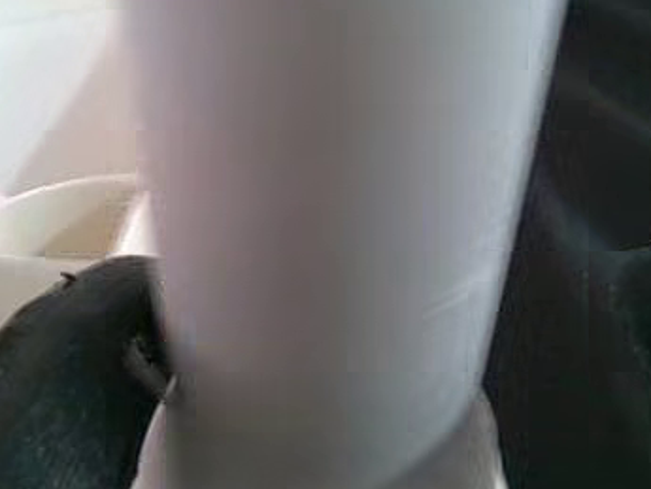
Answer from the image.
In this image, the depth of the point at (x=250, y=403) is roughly 3 inches.
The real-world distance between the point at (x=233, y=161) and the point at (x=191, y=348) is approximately 1 inch.
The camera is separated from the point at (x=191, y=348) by 3 inches.
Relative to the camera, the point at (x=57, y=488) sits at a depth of 3 inches.
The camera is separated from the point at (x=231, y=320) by 3 inches.
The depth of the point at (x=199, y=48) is 2 inches.
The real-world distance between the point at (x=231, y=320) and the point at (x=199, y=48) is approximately 1 inch.
